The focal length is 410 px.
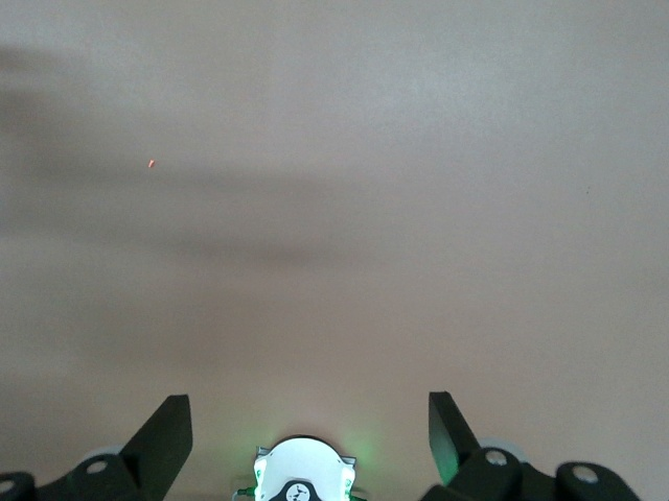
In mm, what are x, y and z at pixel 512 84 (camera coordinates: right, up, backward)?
(236, 227, -540)

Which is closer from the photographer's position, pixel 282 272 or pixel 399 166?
pixel 399 166

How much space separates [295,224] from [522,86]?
369 mm

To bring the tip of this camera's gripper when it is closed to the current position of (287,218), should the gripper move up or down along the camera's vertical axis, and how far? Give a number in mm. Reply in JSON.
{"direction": "up", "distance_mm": 110}

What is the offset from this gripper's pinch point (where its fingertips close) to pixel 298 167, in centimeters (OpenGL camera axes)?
(-4.5, 18.3, -42.4)

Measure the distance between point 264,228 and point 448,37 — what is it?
367 mm

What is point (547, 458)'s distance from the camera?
715 millimetres

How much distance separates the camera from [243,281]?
2.115 ft

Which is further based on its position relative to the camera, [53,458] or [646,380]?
[53,458]

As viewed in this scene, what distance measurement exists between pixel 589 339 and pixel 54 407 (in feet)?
3.086

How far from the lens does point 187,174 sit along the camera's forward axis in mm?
599

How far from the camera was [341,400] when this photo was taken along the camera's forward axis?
2.302ft

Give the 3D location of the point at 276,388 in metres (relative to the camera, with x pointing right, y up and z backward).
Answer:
(-0.105, -0.238, -0.701)

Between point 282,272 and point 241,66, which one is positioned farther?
point 282,272

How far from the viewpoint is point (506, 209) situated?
59.0 centimetres

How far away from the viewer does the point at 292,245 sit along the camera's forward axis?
24.52 inches

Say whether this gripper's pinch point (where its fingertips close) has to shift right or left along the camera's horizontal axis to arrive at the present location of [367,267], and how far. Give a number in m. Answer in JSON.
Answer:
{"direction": "right", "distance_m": 0.058}

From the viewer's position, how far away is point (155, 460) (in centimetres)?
11.9

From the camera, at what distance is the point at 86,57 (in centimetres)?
55.8

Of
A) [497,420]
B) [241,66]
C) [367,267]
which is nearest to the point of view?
[241,66]

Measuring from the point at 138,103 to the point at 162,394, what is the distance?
48.7cm

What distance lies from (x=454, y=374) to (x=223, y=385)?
39.7cm

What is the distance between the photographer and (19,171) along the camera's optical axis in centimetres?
61.0

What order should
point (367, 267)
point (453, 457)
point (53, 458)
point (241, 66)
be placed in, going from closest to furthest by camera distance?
point (453, 457) < point (241, 66) < point (367, 267) < point (53, 458)

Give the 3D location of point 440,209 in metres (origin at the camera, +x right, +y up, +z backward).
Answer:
(0.152, 0.063, -0.595)

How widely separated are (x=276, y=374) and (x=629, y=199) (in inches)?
23.96

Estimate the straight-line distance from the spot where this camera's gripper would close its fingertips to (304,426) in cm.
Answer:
61.5
